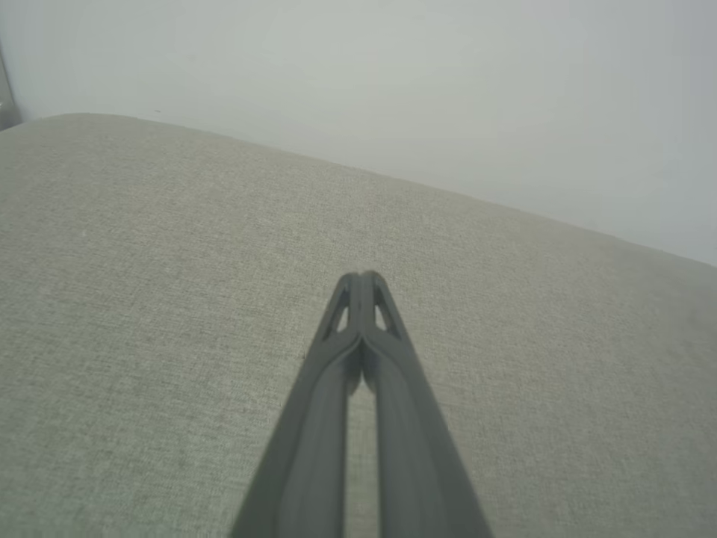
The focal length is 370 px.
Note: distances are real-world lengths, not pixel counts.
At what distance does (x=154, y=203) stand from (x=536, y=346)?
0.322 m

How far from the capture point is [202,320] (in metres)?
0.225

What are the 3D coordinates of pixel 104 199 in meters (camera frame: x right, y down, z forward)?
(-0.203, -0.056, 0.295)

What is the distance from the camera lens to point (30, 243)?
0.245 m

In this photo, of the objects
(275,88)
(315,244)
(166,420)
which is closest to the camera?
(166,420)

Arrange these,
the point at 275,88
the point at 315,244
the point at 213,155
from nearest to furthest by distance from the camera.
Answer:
the point at 315,244
the point at 213,155
the point at 275,88

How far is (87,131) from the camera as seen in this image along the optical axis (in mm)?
396

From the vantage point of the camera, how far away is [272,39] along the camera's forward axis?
1.862 feet

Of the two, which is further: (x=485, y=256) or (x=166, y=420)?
(x=485, y=256)

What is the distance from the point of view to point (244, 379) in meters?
0.203

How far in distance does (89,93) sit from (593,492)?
885 mm

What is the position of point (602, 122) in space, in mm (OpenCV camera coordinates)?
(414, -249, 585)

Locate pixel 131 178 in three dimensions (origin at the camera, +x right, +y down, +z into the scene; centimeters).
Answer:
(-20.1, -8.0, 32.8)

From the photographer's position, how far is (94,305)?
0.217 metres

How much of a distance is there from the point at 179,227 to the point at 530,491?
290mm

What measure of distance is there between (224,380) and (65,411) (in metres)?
0.072

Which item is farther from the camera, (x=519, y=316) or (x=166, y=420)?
(x=519, y=316)

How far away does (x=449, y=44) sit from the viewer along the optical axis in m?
0.544

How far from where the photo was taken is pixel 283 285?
0.261 m

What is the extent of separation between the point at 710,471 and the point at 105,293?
1.321ft

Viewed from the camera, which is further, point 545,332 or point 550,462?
point 545,332

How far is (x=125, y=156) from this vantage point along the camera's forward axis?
1.186 feet

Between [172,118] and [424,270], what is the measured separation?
1.966 feet
